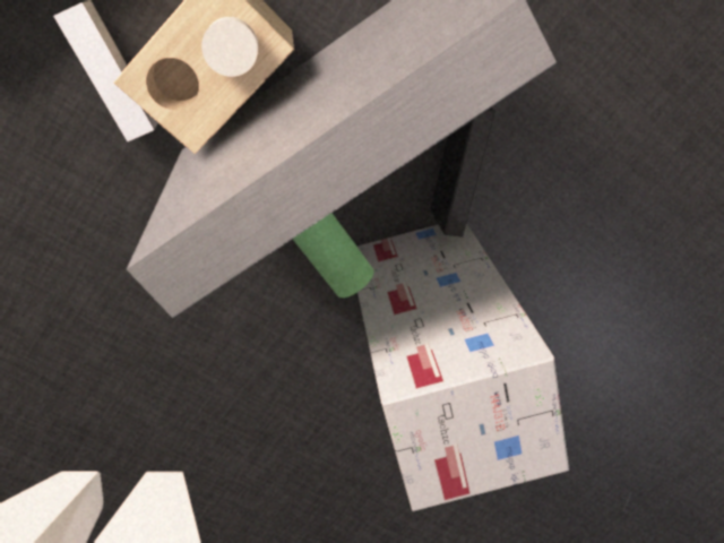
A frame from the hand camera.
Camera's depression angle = 63 deg
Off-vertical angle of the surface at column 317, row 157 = 90 deg
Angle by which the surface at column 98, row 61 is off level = 0 deg
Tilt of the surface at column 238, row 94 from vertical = 90 deg
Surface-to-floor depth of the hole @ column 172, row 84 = 2 centimeters
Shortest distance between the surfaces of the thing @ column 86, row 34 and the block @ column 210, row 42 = 1 centimeter
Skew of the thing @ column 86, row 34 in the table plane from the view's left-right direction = 68 deg
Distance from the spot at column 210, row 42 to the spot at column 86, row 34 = 9 centimeters
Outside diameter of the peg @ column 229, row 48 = 2 centimeters
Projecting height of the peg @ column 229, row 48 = 1 centimeter
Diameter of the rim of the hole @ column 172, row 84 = 2 centimeters
